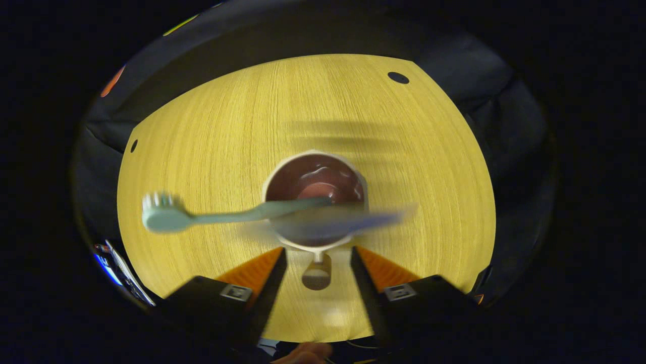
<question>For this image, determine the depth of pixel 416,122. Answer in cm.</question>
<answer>28.3 cm</answer>
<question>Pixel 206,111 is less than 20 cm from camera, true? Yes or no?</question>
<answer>no</answer>
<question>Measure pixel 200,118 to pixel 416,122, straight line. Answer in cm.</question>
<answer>50.4 cm</answer>
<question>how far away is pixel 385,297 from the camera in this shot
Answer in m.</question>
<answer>0.061 m</answer>
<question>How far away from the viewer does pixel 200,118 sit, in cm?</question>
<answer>27.9 cm</answer>
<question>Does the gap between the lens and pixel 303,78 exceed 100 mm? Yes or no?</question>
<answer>yes</answer>
